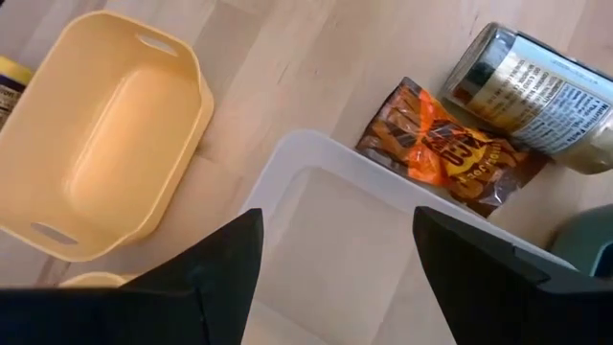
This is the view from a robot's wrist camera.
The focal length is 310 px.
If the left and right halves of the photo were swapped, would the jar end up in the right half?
no

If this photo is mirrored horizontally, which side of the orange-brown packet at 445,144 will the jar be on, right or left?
left

